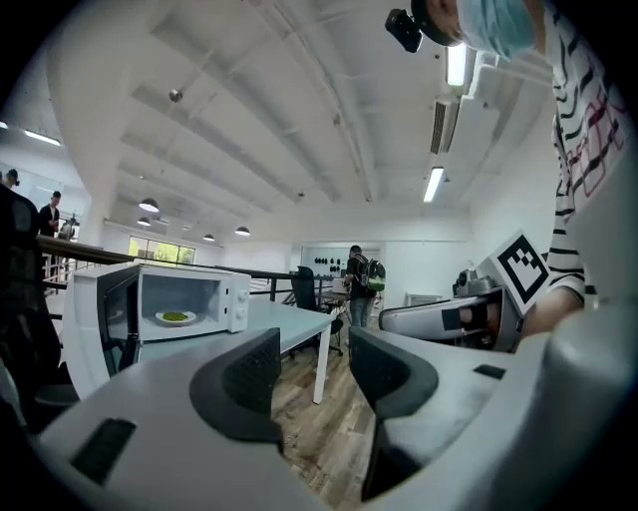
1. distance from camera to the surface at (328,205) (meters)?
5.310 meters
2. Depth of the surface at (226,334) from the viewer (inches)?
20.7 inches
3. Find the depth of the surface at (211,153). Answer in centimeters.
281.2 centimeters
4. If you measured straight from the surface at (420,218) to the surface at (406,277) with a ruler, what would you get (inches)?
71.4 inches
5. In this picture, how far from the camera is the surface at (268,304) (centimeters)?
123.4 centimeters
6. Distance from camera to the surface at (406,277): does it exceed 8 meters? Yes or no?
No
